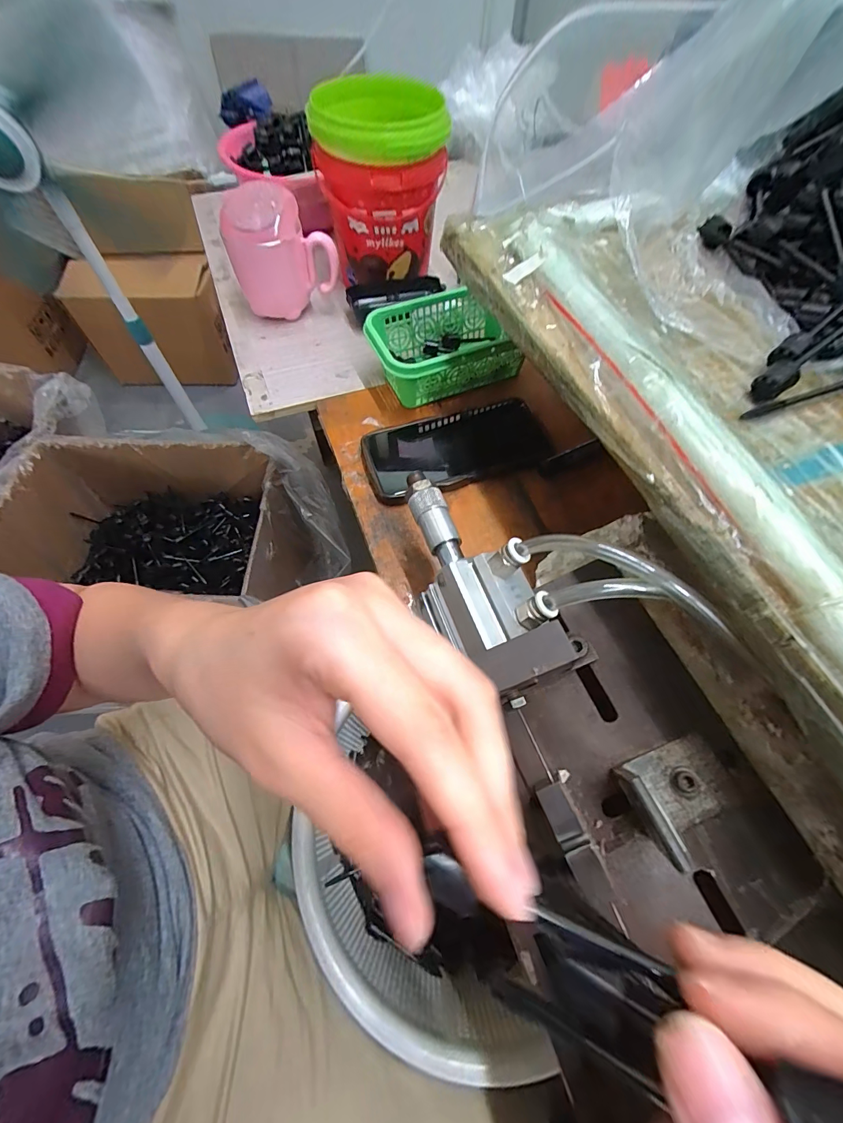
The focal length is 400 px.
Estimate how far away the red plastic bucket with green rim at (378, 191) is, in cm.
44.7
